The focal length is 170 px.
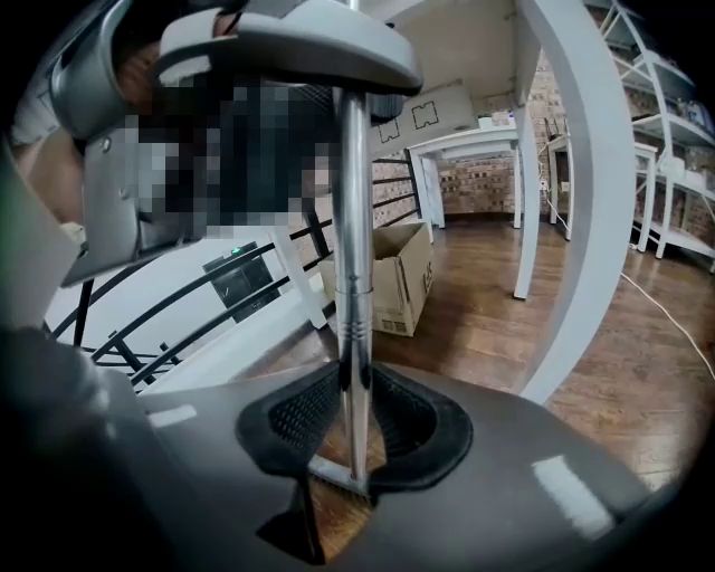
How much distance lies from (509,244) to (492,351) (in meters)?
0.950

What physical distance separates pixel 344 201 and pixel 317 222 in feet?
2.870

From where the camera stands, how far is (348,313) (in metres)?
0.095

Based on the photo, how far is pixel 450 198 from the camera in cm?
165.5

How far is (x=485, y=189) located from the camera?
1371mm

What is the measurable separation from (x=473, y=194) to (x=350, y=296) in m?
2.071

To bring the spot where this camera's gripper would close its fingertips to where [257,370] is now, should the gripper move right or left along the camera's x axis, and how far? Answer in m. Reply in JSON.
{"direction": "left", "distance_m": 0.392}

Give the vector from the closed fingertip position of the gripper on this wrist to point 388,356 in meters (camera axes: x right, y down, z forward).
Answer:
(0.102, 0.185, 0.396)

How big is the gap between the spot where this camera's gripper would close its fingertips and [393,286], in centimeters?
35.7

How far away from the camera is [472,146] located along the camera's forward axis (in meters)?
0.774

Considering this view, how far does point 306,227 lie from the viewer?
0.849m

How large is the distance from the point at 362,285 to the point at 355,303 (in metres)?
0.011

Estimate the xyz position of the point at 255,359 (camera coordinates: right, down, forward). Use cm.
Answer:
(-44.0, 33.3, 62.2)

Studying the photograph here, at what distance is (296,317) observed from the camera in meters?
0.762

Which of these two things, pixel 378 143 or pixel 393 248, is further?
pixel 393 248

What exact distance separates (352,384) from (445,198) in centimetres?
214.6

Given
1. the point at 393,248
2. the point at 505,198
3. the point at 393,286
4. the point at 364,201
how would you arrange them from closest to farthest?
the point at 364,201 < the point at 393,286 < the point at 393,248 < the point at 505,198

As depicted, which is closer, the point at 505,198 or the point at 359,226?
the point at 359,226

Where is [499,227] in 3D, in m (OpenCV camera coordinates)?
(1.284, -0.491, 1.228)

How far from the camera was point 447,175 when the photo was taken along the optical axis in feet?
5.096

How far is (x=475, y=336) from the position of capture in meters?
0.461

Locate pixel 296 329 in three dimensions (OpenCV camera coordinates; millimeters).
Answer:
(-291, 225, 758)

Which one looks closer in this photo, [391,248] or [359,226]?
[359,226]

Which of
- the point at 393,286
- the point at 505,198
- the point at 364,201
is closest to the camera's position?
the point at 364,201

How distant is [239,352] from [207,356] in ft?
0.481

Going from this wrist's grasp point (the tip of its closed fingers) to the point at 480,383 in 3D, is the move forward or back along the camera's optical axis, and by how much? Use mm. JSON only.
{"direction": "forward", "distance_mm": 226}

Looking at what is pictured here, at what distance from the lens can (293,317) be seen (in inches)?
29.56
